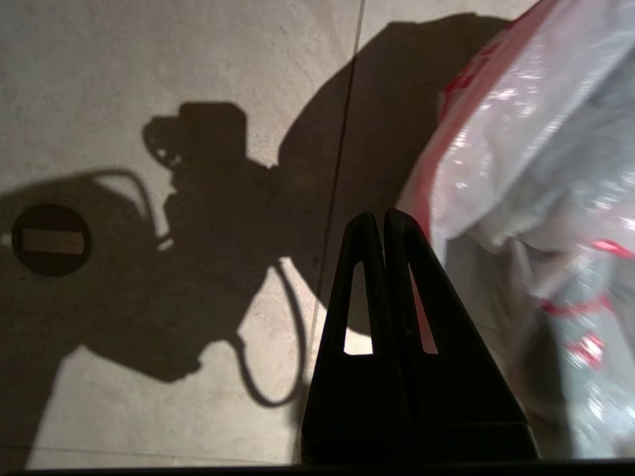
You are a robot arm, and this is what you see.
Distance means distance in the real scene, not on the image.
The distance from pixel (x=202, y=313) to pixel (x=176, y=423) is 110 millimeters.
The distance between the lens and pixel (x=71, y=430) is 397 millimeters.
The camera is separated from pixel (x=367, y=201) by 405 millimeters.
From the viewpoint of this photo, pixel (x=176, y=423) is 410 millimeters away.
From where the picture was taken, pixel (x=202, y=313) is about 401 millimeters away.
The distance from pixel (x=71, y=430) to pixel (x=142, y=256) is 172 millimeters.
